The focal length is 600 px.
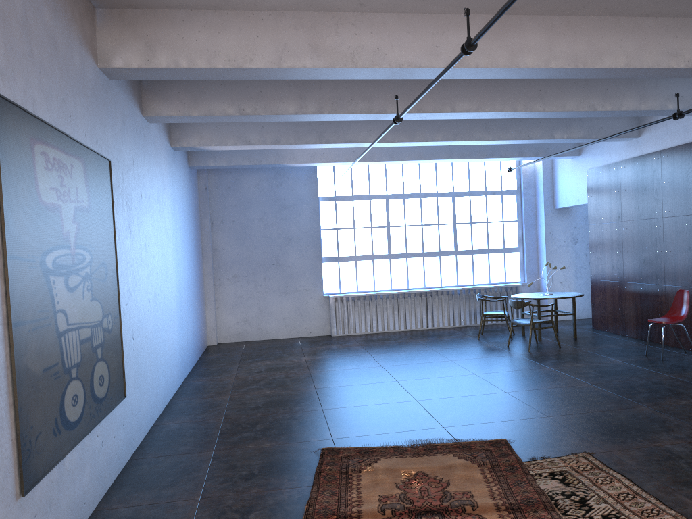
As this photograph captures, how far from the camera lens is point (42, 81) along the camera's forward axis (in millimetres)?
3811

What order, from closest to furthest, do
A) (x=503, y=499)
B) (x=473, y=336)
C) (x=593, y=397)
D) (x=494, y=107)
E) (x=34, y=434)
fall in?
(x=34, y=434) < (x=503, y=499) < (x=593, y=397) < (x=494, y=107) < (x=473, y=336)

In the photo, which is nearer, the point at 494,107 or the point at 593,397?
the point at 593,397

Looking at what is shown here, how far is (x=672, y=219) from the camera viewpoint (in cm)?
939

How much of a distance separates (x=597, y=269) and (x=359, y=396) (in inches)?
254

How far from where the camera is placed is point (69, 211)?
4148mm

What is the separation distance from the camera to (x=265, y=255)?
12680 millimetres

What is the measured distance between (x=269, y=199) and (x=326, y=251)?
1.66 m

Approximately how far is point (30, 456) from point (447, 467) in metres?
2.91

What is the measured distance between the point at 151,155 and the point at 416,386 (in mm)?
4398

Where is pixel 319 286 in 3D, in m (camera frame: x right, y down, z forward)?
(-1.12, 0.31, 12.89)

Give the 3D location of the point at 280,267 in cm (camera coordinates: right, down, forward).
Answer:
(-193, -11, 1274)

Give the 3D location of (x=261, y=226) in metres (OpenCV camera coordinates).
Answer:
(-2.33, -0.97, 12.65)

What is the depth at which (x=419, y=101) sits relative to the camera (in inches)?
294

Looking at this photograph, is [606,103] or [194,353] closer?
[606,103]

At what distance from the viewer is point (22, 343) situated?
3250 millimetres

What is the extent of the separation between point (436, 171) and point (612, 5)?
7786mm

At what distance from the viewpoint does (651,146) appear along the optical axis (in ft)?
32.4

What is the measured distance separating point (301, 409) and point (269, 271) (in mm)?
6216

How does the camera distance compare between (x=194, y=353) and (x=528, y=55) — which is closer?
(x=528, y=55)

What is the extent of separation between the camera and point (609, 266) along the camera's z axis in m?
11.2

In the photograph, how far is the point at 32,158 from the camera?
353 cm

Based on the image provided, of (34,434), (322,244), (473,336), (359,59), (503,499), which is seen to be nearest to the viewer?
(34,434)
